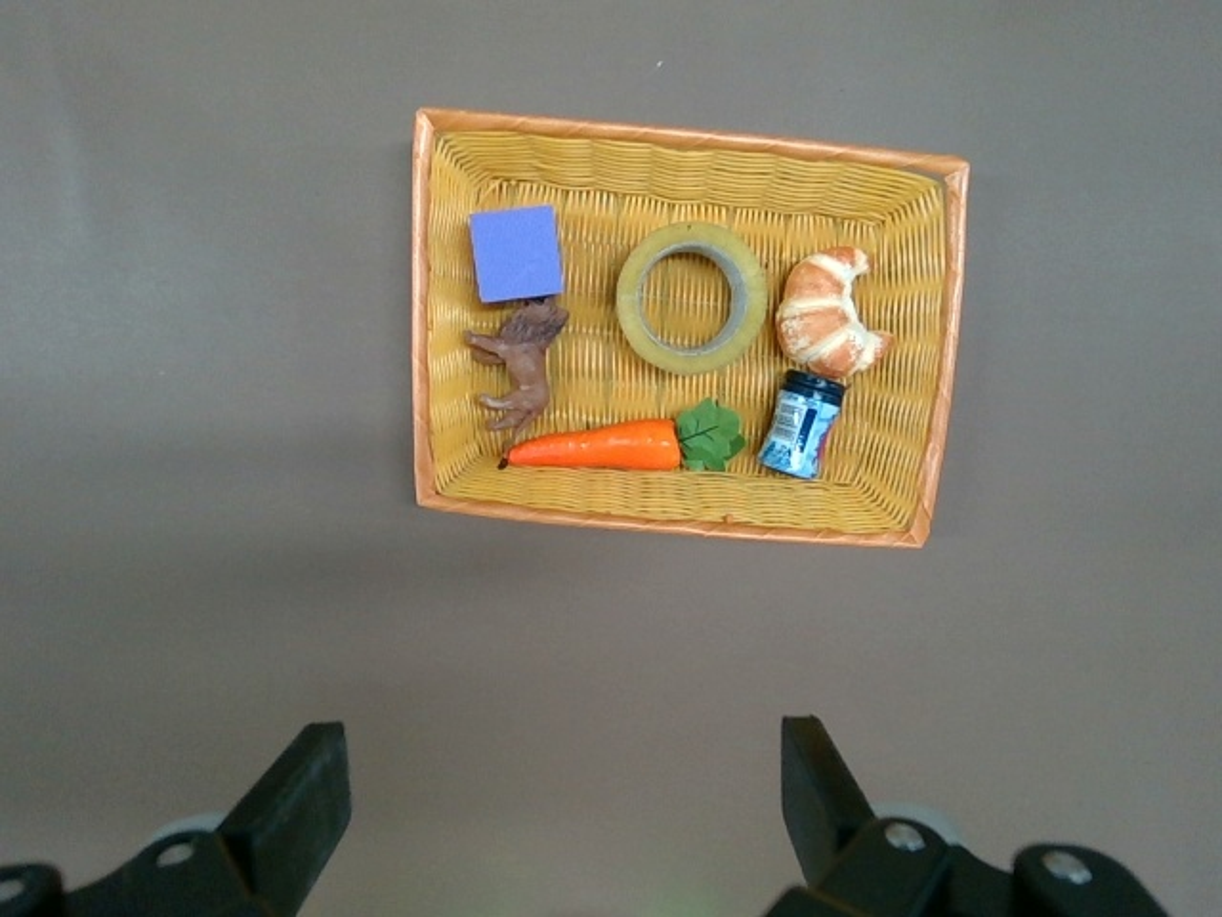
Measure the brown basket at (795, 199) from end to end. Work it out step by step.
True size ≈ 39.3 cm
Edge pixels: (412, 309), (952, 354)
Size in the image = √((952 - 412)² + (354 - 309)²) = 542 px
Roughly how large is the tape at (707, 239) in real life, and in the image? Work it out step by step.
True size ≈ 10.9 cm
Edge pixels: (692, 222), (692, 373)
Size in the image = 373 - 222 = 151 px
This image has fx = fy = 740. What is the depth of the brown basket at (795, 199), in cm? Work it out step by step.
Depth = focal length × true size / size in the image = 740 × 39.3 / 542 = 53.7 cm
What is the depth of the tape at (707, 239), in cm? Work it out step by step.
Depth = focal length × true size / size in the image = 740 × 10.9 / 151 = 53.4 cm
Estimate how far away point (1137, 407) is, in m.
0.609
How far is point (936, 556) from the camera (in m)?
0.625
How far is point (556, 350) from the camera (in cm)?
59.3
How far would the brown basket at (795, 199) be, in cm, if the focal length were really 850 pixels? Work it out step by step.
Depth = focal length × true size / size in the image = 850 × 39.3 / 542 = 61.6 cm
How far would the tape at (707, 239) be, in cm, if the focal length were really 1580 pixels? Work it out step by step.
Depth = focal length × true size / size in the image = 1580 × 10.9 / 151 = 114.1 cm
